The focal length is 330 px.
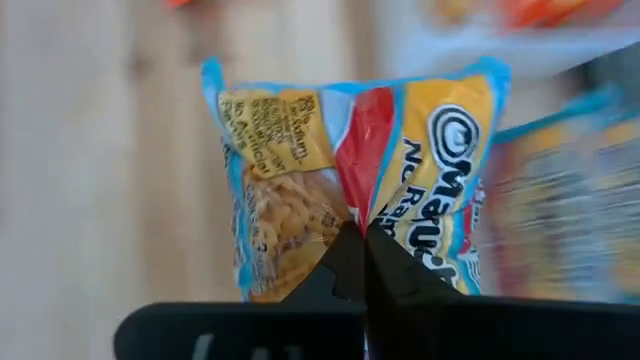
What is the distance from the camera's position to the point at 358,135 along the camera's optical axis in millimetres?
109

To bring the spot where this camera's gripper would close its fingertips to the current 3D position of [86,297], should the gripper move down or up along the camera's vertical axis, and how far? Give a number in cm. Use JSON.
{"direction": "down", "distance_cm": 6.2}

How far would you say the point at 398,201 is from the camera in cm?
11.1

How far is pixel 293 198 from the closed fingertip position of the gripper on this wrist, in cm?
2.5

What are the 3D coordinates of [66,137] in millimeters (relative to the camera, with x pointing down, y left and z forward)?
(-32, 188, 232)

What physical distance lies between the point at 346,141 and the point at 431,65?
199mm

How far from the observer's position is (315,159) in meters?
0.110

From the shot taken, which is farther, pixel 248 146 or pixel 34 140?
pixel 34 140

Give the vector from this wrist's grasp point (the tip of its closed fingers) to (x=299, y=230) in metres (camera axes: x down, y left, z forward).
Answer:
(-0.002, 0.019, 0.002)

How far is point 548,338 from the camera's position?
35 mm

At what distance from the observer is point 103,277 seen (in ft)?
0.741

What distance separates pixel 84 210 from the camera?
229 millimetres

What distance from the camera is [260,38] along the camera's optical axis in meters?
0.257

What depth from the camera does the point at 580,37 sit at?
245 mm

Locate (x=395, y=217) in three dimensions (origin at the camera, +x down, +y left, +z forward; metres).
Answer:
(0.012, -0.024, 0.111)

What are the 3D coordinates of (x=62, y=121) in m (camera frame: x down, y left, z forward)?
(-0.044, 0.192, 0.233)

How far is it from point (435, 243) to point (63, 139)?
0.861ft

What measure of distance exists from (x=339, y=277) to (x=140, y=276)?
0.705 feet

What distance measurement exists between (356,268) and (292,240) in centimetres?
4.3

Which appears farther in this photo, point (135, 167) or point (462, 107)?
point (135, 167)

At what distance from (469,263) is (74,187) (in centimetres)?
25.9

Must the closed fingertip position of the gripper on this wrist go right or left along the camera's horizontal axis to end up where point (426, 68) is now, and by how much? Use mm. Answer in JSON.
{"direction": "right", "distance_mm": 74}

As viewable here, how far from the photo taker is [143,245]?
0.231m

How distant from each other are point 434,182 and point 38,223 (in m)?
0.266
